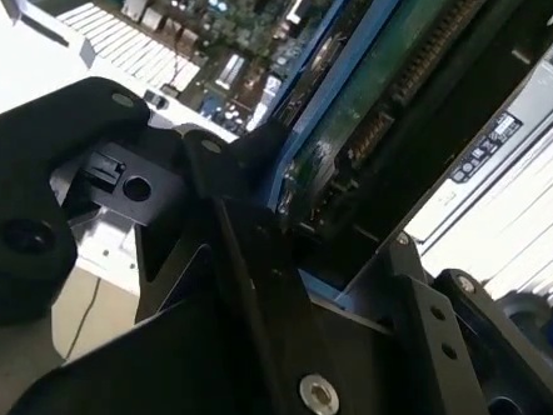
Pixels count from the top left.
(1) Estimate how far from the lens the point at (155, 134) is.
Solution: 113 millimetres, roughly.
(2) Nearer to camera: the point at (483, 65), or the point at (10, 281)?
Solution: The point at (10, 281) is closer to the camera.
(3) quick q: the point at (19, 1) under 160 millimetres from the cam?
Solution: no
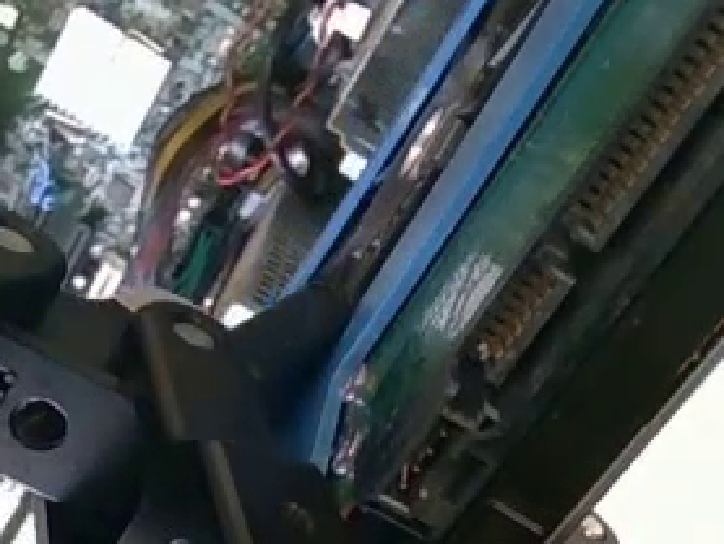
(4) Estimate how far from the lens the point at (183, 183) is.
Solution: 394 millimetres, roughly.
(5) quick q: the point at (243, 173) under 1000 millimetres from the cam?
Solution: yes
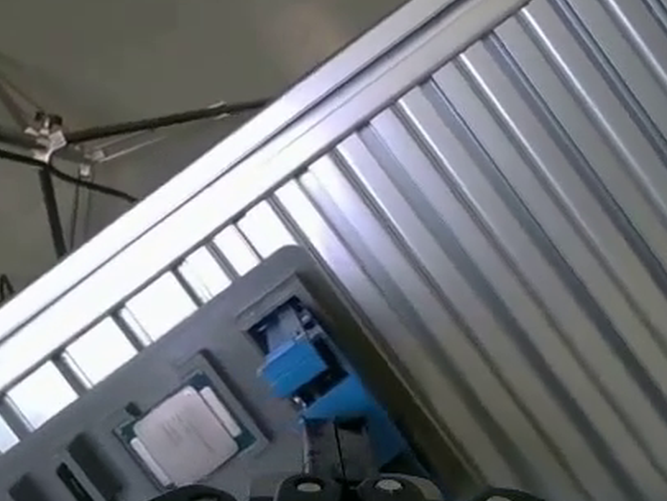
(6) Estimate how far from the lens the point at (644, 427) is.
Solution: 357 millimetres, roughly.
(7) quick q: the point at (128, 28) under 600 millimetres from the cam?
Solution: no
